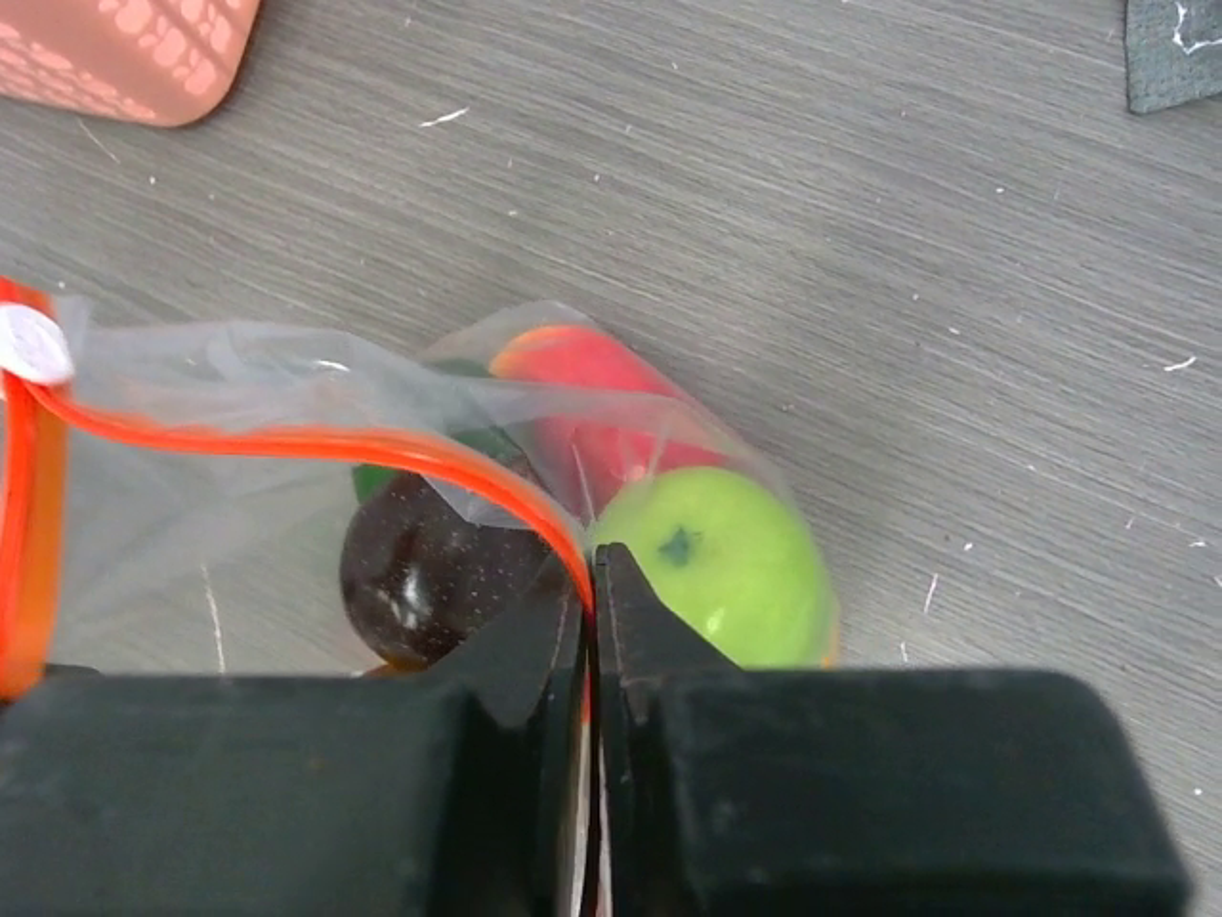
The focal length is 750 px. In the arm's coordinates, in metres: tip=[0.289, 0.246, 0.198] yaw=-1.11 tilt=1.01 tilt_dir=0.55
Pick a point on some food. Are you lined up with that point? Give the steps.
Food: pixel (426, 574)
Spot straight below the gripper: (660, 562)
Offset right in the image ≈ -0.049 m
Offset up in the image ≈ -0.004 m
Image right, in the arm's axes = (cos(yaw), sin(yaw)) = (cos(-1.11), sin(-1.11)) = (0.445, -0.896)
Image up, in the arm's axes = (-sin(yaw), cos(yaw)) = (0.896, 0.445)
Move = offset right × image right + offset up × image up = -0.049 × (0.445, -0.896) + (-0.004) × (0.896, 0.445) = (-0.025, 0.042) m
Goal = tip + move = (0.289, 0.246) + (-0.025, 0.042) = (0.264, 0.288) m
Length of the move = √((-0.025)² + 0.042²) = 0.049 m
Lined up (within 0.02 m)? 0.049 ≥ 0.02, so no
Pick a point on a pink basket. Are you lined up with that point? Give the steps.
Pink basket: pixel (149, 62)
Spot straight below the gripper: (660, 562)
Offset right in the image ≈ -0.217 m
Offset up in the image ≈ 0.220 m
Image right, in the arm's axes = (cos(yaw), sin(yaw)) = (cos(-1.11), sin(-1.11)) = (0.445, -0.896)
Image up, in the arm's axes = (-sin(yaw), cos(yaw)) = (0.896, 0.445)
Move = offset right × image right + offset up × image up = -0.217 × (0.445, -0.896) + 0.220 × (0.896, 0.445) = (0.101, 0.292) m
Goal = tip + move = (0.289, 0.246) + (0.101, 0.292) = (0.390, 0.538) m
Length of the move = √(0.101² + 0.292²) = 0.309 m
Lined up (within 0.02 m)? 0.309 ≥ 0.02, so no
